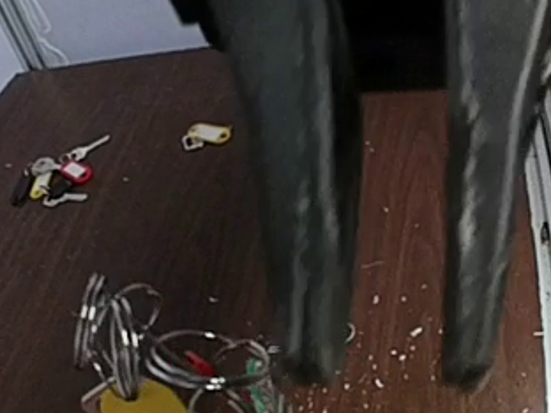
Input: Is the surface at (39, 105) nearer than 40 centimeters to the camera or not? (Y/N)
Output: N.
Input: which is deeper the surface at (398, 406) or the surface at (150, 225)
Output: The surface at (150, 225) is the more distant one.
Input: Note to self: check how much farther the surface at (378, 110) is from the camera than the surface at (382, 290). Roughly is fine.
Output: I'd say 15 centimeters.
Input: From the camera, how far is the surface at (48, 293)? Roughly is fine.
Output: Approximately 50 centimeters.
